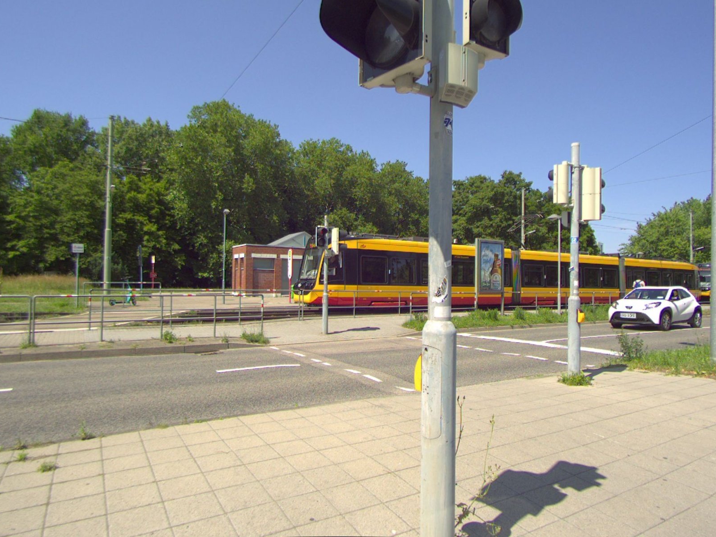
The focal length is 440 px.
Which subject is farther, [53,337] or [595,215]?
[53,337]

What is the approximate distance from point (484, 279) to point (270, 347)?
9400mm

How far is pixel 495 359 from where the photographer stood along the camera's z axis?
854 cm

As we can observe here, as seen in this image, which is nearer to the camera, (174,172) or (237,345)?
(237,345)

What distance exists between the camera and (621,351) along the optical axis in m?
8.31

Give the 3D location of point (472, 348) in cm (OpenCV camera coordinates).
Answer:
(259, 174, 1007)

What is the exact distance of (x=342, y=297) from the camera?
19657 mm

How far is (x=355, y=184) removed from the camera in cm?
6586

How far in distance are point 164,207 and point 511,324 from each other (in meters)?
42.7

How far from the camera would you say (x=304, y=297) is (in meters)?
19.4

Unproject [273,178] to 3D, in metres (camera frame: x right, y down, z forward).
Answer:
(-11.94, -12.12, 61.65)

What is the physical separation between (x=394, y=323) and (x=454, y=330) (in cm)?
190

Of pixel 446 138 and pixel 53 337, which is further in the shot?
pixel 53 337

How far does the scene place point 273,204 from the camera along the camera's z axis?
55.0 m

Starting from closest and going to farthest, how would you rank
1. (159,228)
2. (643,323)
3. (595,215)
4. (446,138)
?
(446,138) < (595,215) < (643,323) < (159,228)

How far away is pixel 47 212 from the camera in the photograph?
144 ft

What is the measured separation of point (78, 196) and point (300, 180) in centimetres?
2848

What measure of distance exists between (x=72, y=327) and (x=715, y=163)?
14.1 metres

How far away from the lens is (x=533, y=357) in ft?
29.3

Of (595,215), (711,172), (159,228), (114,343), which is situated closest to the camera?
(595,215)

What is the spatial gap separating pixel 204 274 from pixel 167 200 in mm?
11854

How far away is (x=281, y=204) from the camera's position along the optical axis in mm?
62420

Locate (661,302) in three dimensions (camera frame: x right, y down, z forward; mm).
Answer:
(10520, 1143, 15709)
